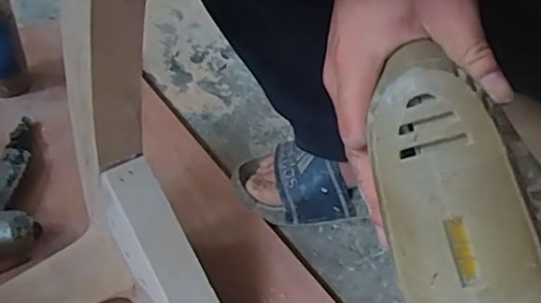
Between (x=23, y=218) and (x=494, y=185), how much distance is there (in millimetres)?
446

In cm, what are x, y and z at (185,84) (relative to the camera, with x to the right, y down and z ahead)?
(-11.8, -9.3, 78.4)

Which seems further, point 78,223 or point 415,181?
point 78,223

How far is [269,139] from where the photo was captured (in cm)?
71.8

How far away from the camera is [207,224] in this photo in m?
0.59

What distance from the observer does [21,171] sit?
0.59 meters

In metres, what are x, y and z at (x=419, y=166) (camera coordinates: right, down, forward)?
(0.060, 0.006, 0.228)

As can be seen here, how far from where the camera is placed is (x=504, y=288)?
224 millimetres

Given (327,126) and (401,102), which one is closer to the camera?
(401,102)

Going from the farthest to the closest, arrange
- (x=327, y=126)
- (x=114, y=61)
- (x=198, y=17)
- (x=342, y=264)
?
(x=198, y=17) → (x=342, y=264) → (x=327, y=126) → (x=114, y=61)

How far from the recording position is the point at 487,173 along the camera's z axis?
22.2 centimetres

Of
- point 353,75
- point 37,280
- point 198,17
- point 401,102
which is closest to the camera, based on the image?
point 401,102

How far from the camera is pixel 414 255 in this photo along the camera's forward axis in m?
0.23

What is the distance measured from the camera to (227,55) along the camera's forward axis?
84.4cm

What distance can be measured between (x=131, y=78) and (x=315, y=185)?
0.858 feet

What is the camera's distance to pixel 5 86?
27.42 inches

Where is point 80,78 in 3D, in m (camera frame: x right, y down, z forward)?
(-0.131, -0.050, 0.391)

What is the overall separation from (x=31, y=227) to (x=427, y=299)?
413 millimetres

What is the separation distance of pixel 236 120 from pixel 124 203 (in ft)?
1.04

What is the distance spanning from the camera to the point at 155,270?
433 mm

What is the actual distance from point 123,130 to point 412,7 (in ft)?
0.80

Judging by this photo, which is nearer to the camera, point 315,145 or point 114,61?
point 114,61

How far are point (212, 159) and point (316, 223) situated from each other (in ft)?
0.49
